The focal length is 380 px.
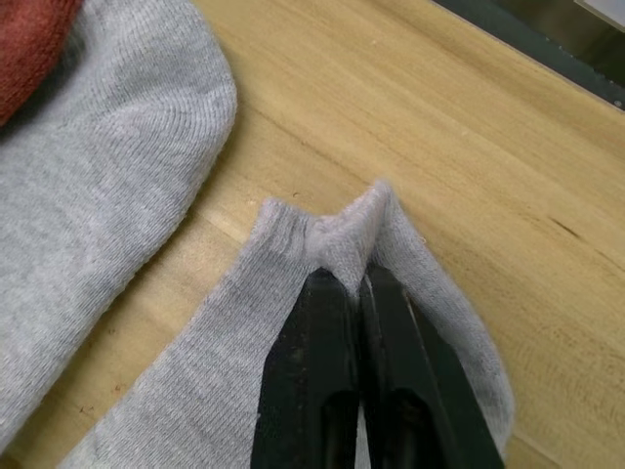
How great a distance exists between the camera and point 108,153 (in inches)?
4.07

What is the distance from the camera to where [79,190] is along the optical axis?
4.06 inches

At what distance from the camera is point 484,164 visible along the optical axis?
4.96 inches

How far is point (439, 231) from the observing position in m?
0.122

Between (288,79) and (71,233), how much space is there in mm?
82

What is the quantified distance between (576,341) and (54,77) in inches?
7.00

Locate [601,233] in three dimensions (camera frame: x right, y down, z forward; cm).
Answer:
(9.3, 0.0, 12.1)

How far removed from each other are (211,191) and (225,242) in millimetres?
17

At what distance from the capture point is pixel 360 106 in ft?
0.426

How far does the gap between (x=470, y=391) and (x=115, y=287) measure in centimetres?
8.8

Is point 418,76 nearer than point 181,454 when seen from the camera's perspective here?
No

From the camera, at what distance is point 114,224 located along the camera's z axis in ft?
0.331

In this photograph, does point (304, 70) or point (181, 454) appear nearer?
point (181, 454)

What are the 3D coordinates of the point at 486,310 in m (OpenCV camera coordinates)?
(0.054, 0.024, 0.117)

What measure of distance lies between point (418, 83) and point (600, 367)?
10.7cm

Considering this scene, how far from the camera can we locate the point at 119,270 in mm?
100

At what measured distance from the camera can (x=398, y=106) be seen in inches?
5.12

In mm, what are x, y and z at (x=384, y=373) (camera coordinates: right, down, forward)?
(12, 23, 63)

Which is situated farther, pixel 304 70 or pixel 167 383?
pixel 304 70

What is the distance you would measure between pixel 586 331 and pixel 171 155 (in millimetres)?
134

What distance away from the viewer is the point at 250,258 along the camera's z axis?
101 millimetres
